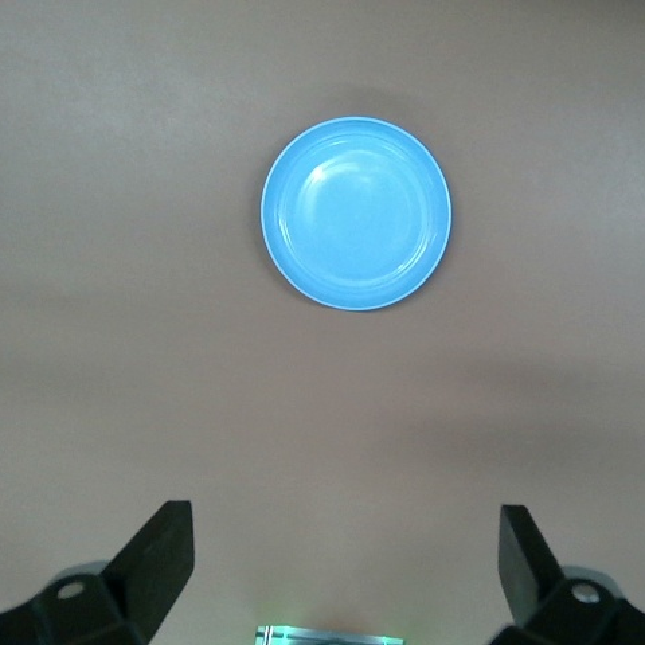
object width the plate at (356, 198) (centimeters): 20.0
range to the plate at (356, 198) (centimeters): 55.7
